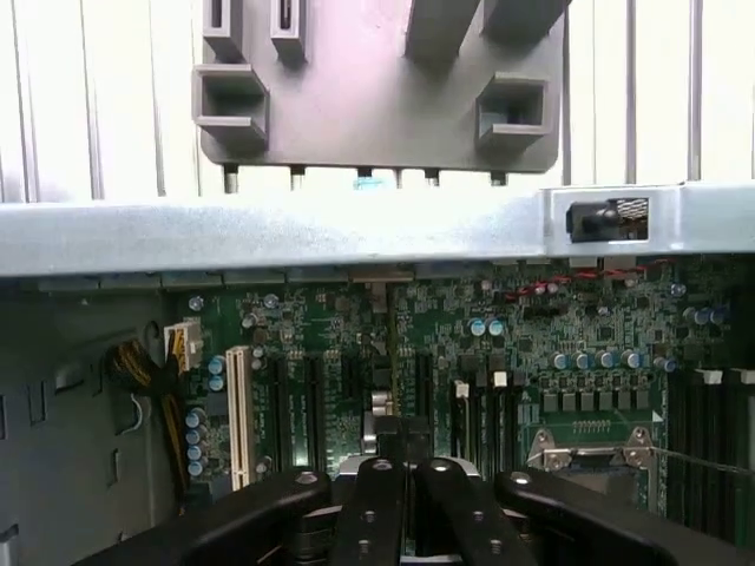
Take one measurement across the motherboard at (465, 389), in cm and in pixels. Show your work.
Actual size ≈ 28.1 cm
Edges: (185, 389), (674, 389)
Apparent size = 674 - 185 = 489 px
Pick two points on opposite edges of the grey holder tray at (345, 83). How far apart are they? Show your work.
Actual size ≈ 20.7 cm
Edges: (194, 86), (560, 86)
Apparent size = 560 - 194 = 366 px
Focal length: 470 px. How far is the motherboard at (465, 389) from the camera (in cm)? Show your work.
Distance = focal length × actual size / apparent size = 470 × 28.1 / 489 = 27.0 cm
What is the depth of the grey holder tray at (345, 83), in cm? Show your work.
Distance = focal length × actual size / apparent size = 470 × 20.7 / 366 = 26.6 cm
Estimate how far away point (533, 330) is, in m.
0.264
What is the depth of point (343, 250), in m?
0.110
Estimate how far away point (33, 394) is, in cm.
15.9
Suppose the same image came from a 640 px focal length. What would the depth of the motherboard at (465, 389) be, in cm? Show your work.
Distance = focal length × actual size / apparent size = 640 × 28.1 / 489 = 36.8 cm
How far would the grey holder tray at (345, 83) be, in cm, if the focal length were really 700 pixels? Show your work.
Distance = focal length × actual size / apparent size = 700 × 20.7 / 366 = 39.6 cm
